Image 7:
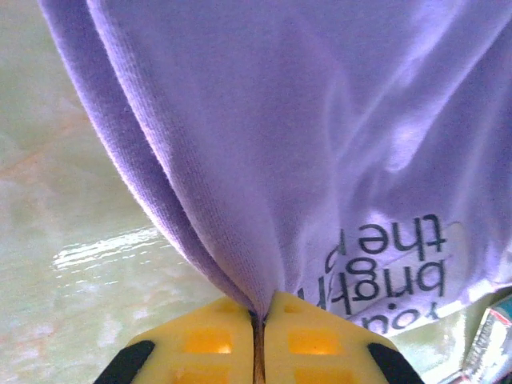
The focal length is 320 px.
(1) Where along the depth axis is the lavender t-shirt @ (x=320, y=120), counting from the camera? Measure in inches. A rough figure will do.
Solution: 5 inches.
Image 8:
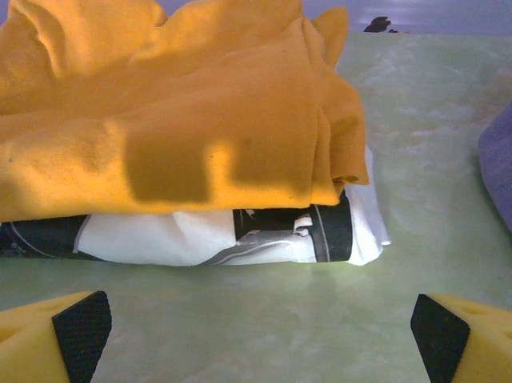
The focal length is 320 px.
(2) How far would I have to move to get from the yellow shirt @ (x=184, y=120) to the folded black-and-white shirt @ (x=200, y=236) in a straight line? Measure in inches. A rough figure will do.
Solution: 2 inches.
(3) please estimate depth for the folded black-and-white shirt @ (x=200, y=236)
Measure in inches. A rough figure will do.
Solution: 6 inches.
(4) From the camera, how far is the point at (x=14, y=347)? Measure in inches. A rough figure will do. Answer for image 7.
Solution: 5 inches.
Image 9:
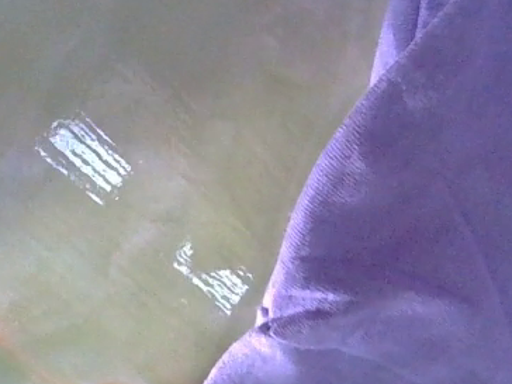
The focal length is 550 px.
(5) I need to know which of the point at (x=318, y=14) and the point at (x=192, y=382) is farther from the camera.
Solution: The point at (x=192, y=382).
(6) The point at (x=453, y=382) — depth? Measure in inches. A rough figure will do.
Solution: 5 inches.
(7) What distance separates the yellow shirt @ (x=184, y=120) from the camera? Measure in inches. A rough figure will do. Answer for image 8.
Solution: 5 inches.
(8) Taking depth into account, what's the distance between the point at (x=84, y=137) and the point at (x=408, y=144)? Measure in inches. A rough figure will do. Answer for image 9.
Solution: 3 inches.
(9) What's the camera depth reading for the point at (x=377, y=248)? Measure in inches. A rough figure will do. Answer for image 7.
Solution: 5 inches.
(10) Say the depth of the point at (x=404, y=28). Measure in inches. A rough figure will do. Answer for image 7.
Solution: 5 inches.
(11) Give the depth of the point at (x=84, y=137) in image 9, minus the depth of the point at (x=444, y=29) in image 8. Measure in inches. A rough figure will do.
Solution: -11 inches.
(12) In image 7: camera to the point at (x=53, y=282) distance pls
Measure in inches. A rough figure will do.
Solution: 4 inches.
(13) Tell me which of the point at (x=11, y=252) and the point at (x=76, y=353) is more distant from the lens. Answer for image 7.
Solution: The point at (x=76, y=353).
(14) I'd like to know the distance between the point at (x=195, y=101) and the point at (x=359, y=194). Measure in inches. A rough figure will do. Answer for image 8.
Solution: 4 inches.
